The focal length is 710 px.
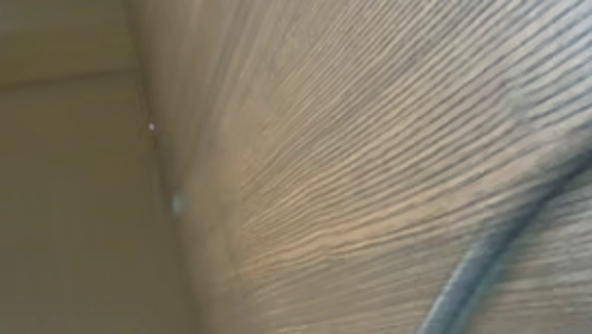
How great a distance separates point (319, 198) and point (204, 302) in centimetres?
39.4

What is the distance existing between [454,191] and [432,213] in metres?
0.016

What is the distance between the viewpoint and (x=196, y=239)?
2.126ft

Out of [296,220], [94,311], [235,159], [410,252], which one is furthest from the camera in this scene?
[94,311]

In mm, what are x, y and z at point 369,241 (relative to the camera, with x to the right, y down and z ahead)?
(28, 28, 270)

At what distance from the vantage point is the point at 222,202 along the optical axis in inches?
20.19

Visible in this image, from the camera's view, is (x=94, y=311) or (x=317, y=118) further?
(x=94, y=311)

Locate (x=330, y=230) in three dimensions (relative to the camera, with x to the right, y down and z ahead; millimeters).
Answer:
(15, 28, 310)

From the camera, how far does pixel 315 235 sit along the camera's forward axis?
330 millimetres

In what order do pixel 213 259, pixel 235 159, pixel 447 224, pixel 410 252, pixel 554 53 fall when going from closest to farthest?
pixel 554 53 → pixel 447 224 → pixel 410 252 → pixel 235 159 → pixel 213 259

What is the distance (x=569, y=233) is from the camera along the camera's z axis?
16.3cm

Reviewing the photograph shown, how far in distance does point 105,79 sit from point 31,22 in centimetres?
10.1

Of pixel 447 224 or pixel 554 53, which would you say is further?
pixel 447 224

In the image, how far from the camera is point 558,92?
0.157 metres

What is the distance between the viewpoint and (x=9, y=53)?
0.751 metres

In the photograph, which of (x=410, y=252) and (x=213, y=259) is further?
(x=213, y=259)

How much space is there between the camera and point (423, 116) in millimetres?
214

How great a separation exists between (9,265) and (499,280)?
2.067 ft

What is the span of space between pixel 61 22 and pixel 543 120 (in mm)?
701

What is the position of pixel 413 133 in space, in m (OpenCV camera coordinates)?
(0.036, -0.011, 0.222)

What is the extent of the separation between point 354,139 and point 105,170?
0.540 metres

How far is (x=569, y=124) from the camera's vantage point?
15.6 cm

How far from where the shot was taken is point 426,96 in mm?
211
